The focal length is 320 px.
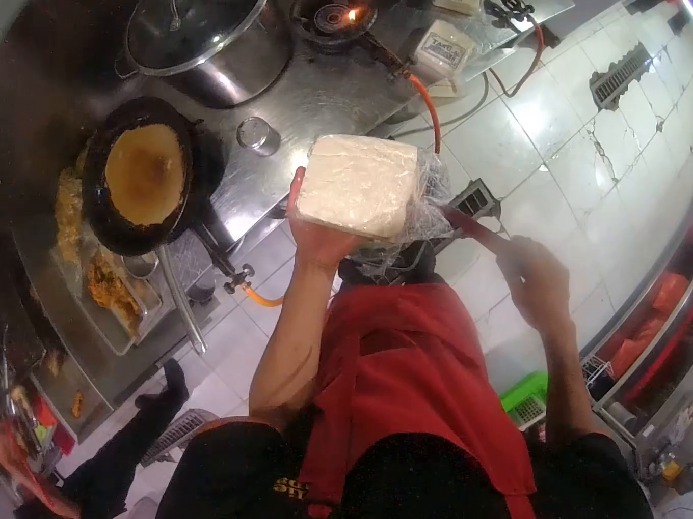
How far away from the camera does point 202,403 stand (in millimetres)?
1456

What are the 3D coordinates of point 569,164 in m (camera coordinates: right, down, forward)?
(1.174, -0.510, 1.308)

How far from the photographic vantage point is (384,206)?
0.354 m

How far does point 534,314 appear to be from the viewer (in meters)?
0.350

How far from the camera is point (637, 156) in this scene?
1.261m

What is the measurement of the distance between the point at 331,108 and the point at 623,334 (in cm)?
195.9

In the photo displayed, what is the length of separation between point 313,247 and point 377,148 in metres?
0.150

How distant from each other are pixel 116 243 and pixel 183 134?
0.299 m

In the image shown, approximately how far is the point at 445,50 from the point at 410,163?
1.575ft

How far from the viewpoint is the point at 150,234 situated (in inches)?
22.79

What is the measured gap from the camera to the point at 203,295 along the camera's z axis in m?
1.104

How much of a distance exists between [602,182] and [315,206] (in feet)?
5.937

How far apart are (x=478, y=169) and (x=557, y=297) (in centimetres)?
113.6

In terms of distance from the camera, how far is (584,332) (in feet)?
4.669

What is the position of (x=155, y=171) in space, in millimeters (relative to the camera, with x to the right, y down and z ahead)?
(-394, -178, 541)

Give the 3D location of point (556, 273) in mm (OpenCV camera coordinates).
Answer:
(266, 19, 336)

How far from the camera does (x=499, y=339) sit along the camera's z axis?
4.547ft

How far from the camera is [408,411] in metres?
0.247
